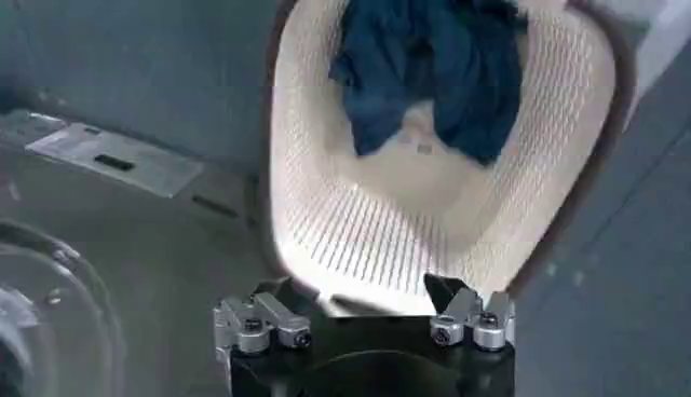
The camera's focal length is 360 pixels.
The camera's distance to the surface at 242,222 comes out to 55.8 cm.
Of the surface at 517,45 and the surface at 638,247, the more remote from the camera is the surface at 638,247.
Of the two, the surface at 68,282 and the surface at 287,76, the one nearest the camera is the surface at 287,76.
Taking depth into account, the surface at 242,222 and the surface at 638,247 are 59.9 cm apart.
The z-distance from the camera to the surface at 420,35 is 36.2 cm.
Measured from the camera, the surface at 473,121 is 44.7 cm away.
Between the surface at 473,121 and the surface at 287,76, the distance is 24.8 cm.
